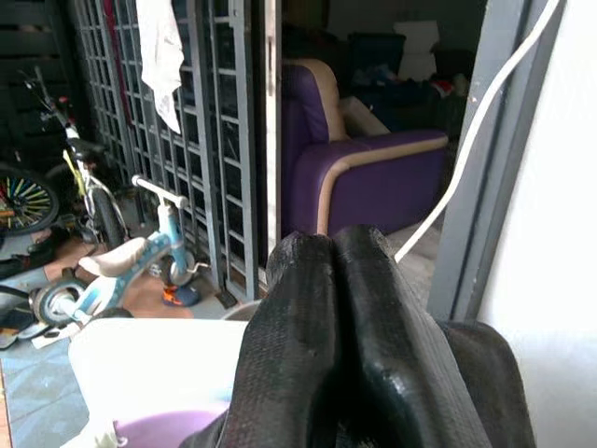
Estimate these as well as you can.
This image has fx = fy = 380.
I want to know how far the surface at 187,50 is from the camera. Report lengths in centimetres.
116.5
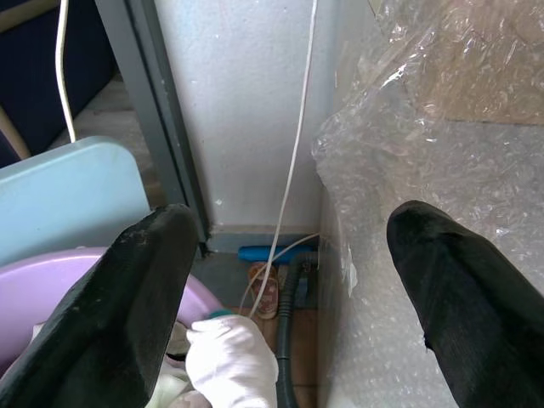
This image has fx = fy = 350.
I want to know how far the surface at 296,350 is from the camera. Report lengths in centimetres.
83.5
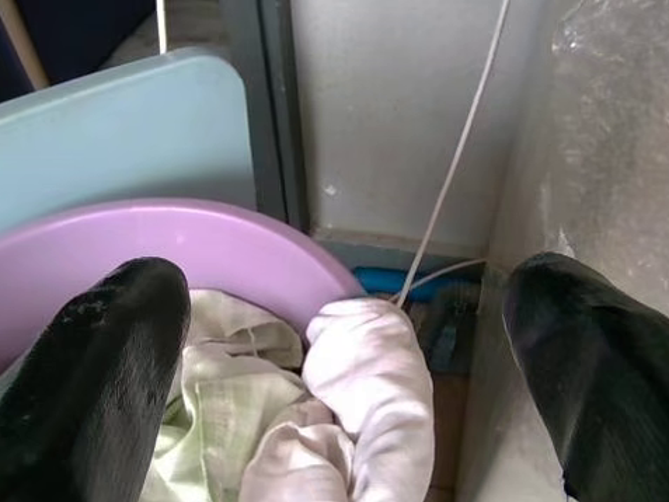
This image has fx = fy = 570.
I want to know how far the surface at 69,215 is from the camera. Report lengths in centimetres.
39.2
